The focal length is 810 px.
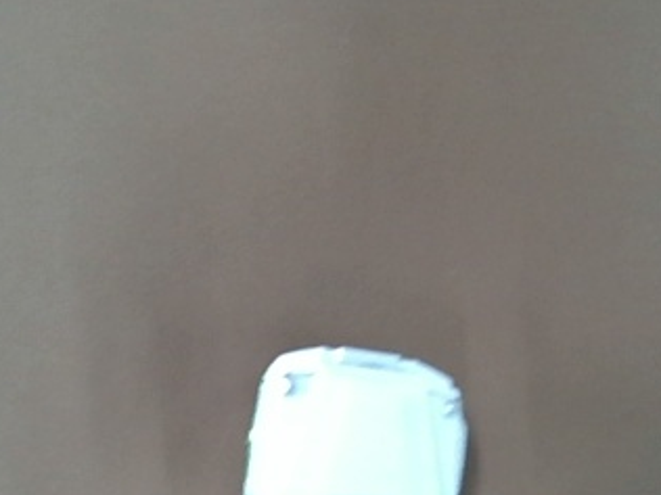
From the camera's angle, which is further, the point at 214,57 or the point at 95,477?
the point at 214,57

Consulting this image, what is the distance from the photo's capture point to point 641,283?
23.0 cm

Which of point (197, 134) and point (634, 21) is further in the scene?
point (634, 21)

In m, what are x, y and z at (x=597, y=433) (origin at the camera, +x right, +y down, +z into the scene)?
(0.075, 0.052, 0.221)

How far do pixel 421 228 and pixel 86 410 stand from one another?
101mm

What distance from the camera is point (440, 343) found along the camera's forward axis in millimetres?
220

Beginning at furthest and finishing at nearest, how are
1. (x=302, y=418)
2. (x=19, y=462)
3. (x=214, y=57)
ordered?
(x=214, y=57)
(x=19, y=462)
(x=302, y=418)

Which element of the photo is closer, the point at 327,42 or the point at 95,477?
the point at 95,477

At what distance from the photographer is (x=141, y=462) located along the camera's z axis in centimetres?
20.5

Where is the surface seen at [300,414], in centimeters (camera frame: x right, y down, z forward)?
(-0.7, 3.8, 18.2)

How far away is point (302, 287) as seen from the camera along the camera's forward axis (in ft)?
0.714

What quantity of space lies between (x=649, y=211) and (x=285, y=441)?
0.419 ft

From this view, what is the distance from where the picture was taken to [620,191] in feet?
0.767

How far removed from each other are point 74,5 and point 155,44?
0.075 ft

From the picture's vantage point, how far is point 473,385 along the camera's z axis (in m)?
0.219

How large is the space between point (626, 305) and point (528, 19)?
0.284 feet

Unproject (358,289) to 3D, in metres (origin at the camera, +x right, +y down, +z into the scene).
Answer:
(0.008, 0.012, 0.219)

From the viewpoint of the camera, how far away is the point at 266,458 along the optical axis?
18.1 centimetres

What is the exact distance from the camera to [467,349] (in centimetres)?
22.1

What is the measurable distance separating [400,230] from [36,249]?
0.095 meters

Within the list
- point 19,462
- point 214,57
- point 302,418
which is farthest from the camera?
point 214,57

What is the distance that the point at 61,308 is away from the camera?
0.209 meters

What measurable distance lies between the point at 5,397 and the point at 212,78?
3.90 inches
